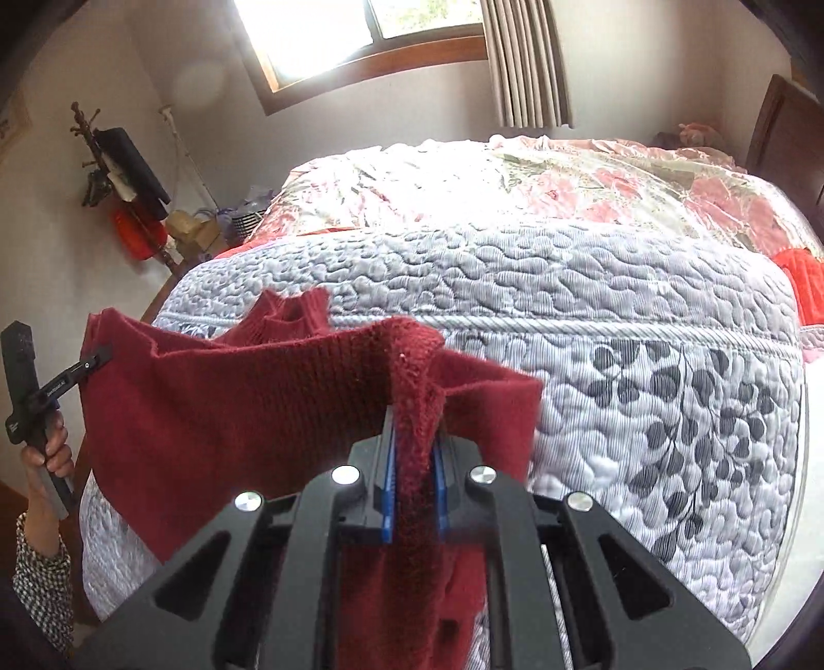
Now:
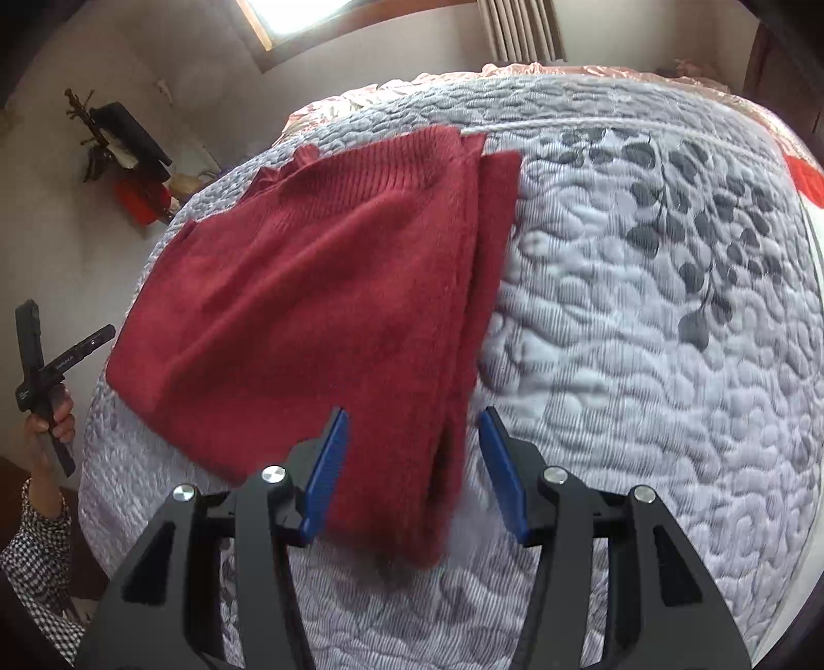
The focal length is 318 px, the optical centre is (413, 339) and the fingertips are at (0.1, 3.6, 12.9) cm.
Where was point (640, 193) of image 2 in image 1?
[655, 433]
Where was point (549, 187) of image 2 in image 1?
[572, 428]
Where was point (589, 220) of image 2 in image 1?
[601, 472]
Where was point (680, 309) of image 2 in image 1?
[658, 532]
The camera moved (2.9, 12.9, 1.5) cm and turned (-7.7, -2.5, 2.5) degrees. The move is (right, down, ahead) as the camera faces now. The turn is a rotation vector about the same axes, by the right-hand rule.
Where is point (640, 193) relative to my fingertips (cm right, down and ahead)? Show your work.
Same point in image 1: (655, 433)
Lens distortion: too large to triangulate
Depth ≈ 14.9 cm
Right of the camera ≈ 14.7 cm
Down from the camera ≈ -9.5 cm
From the fingertips = (right, down, depth) - fingertips = (14.7, -9.5, 14.9) - (0.1, 3.6, 12.9) = (14.6, -13.1, 2.0) cm
Is that point where the fingertips would close? no
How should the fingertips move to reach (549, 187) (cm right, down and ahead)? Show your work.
Same point in image 1: (572, 428)
Lens distortion: too large to triangulate
Depth ≈ 17.8 cm
Right of the camera ≈ 8.9 cm
Down from the camera ≈ -10.0 cm
From the fingertips = (right, down, depth) - fingertips = (8.9, -10.0, 17.8) - (0.1, 3.6, 12.9) = (8.8, -13.6, 4.9) cm
Is that point where the fingertips would close? no
